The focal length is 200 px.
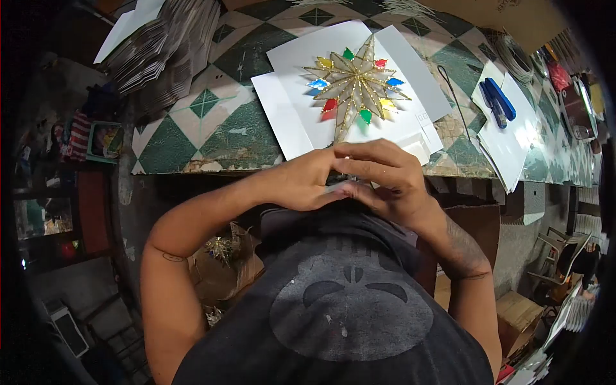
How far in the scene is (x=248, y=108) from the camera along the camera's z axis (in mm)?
358

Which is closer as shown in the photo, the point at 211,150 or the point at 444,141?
the point at 444,141

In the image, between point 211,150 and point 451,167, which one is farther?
point 211,150

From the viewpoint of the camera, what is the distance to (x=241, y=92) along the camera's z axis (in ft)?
1.18

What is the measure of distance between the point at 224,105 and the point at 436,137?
0.44 m

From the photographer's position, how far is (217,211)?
24.4 centimetres

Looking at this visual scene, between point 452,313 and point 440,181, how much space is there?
991 mm

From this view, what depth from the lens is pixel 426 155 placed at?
31.9cm

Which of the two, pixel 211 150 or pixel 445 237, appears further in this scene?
pixel 211 150

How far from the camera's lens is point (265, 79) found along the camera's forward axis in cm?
33.6

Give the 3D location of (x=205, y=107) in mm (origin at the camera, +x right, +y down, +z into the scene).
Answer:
(-243, -182, 371)

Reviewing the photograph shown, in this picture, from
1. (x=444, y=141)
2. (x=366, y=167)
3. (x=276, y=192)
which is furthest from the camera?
(x=444, y=141)

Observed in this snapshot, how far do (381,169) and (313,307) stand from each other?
18.1 centimetres

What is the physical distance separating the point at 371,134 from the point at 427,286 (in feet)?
1.66

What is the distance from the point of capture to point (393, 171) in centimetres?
19.9

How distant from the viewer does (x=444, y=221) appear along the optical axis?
9.77 inches

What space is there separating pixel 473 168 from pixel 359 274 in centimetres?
31.8

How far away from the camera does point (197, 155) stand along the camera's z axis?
1.219 feet

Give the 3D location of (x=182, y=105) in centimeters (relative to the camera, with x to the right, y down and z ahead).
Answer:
(-32.3, -20.5, 38.0)

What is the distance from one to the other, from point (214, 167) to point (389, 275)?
38.9 centimetres

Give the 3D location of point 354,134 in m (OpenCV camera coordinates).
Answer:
(0.074, -0.096, 0.339)

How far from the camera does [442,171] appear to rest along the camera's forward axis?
1.061 feet

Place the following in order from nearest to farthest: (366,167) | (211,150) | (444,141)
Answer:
(366,167), (444,141), (211,150)
